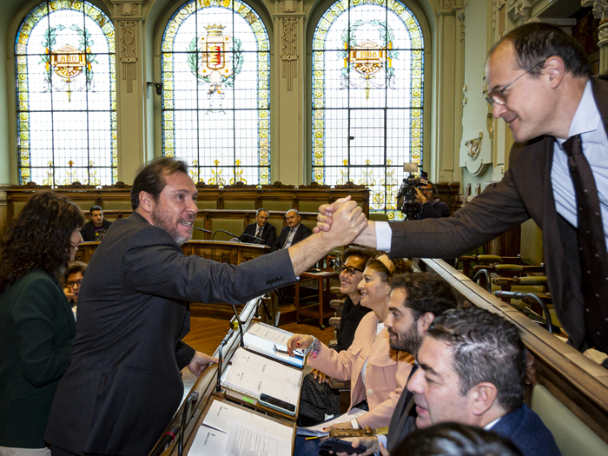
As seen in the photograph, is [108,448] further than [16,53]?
No

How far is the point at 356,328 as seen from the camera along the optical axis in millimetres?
3325

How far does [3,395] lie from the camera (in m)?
1.96

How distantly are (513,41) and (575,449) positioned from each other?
1.10 meters

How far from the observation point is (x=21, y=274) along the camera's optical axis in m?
2.05

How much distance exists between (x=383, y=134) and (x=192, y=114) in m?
4.01

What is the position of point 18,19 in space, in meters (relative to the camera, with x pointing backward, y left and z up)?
(-11.07, 6.01, 4.39)

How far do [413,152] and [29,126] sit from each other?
8157 mm

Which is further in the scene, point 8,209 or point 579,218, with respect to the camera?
point 8,209

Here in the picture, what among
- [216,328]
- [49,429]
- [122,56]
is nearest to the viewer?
[49,429]

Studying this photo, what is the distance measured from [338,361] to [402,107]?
8.63 m

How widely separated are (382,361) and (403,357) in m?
0.14

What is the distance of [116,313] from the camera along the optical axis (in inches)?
68.4

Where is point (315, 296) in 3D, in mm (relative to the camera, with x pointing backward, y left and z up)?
(-7495, -169, -981)

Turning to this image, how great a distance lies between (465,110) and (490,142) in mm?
1876

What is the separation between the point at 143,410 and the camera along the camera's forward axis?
1758 mm

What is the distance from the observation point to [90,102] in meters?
11.1

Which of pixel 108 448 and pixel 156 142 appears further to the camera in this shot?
pixel 156 142

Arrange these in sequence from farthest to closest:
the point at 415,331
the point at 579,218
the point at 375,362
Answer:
the point at 375,362 → the point at 415,331 → the point at 579,218

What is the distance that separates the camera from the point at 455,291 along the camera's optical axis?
7.53 feet

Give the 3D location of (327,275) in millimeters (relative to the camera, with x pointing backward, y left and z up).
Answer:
(-6361, -280, -580)

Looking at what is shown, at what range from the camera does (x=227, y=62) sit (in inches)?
430

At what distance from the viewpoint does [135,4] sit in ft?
33.0
